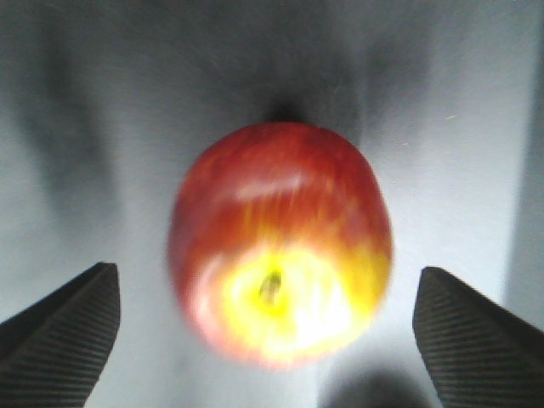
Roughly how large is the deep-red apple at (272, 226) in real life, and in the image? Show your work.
True size ≈ 7.3 cm
Edges: (238, 130), (318, 356)
Apparent size = √((318 - 238)² + (356 - 130)²) = 240 px
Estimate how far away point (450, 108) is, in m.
0.175
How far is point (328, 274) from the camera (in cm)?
11.2
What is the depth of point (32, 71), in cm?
18.1
